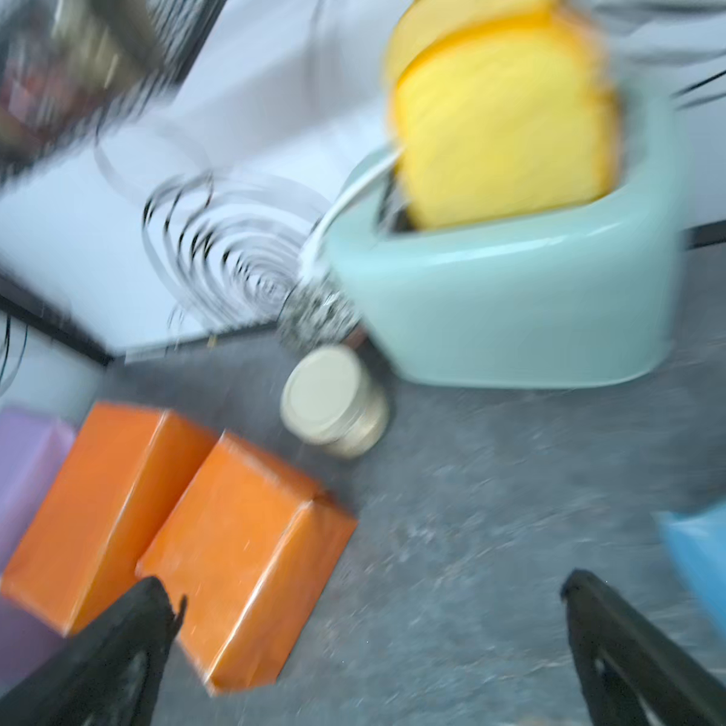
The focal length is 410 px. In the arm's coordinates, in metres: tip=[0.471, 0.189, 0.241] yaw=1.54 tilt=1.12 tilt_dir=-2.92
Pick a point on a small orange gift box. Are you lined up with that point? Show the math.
Small orange gift box: at (247, 548)
Spot straight below the gripper: (528, 634)
Error right in the image ≈ -0.184 m
Error up in the image ≈ 0.051 m
Image right, in the arm's axes = (cos(yaw), sin(yaw)) = (cos(1.54), sin(1.54)) = (0.031, 1.000)
Image up, in the arm's axes = (-sin(yaw), cos(yaw)) = (-1.000, 0.031)
Move = error right × image right + error up × image up = -0.184 × (0.031, 1.000) + 0.051 × (-1.000, 0.031) = (-0.057, -0.182) m
Target = tip + move = (0.471, 0.189) + (-0.057, -0.182) = (0.414, 0.007) m
Length of the move = √((-0.057)² + (-0.182)²) = 0.191 m
Lined up (within 0.02 m)? 0.191 ≥ 0.02, so no
